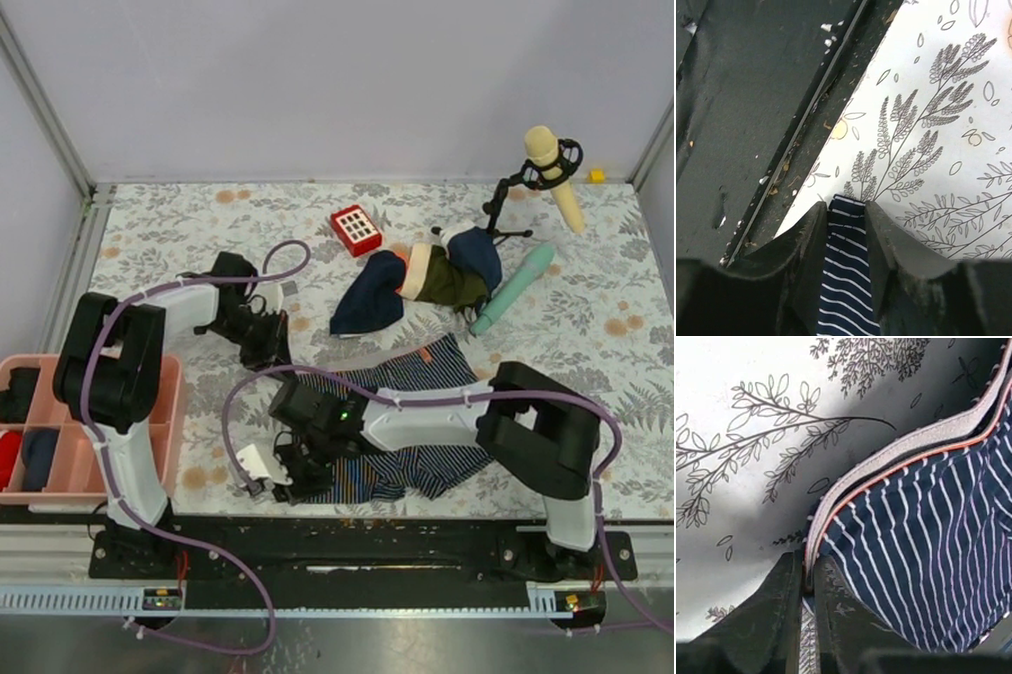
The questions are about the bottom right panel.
Which is closer to where the photo was taken from, the underwear @ (1010, 454) or the surface at (740, 397)?
The surface at (740, 397)
Which is more close to camera, the surface at (918, 469) or the surface at (725, 505)?
The surface at (725, 505)
i need the depth for the surface at (985, 407)
Roughly 17.2 cm
